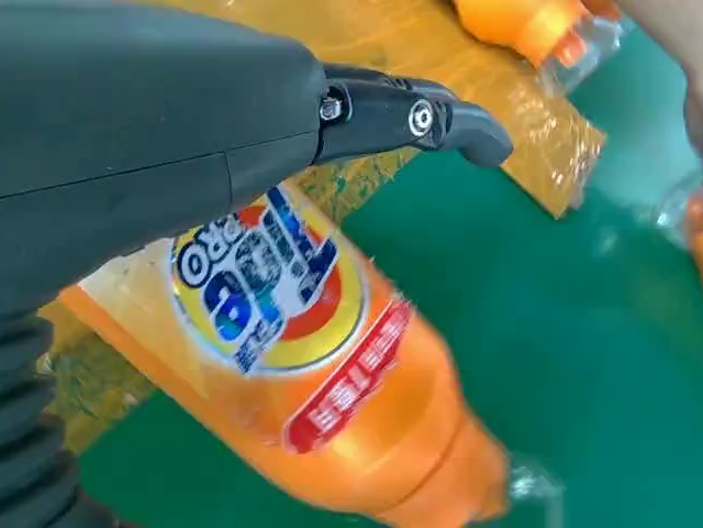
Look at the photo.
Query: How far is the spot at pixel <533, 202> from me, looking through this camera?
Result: That's 34.3 centimetres.
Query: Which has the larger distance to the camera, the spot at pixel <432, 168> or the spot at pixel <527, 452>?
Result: I'd go with the spot at pixel <432, 168>.
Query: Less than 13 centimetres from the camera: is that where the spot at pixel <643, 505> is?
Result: No.
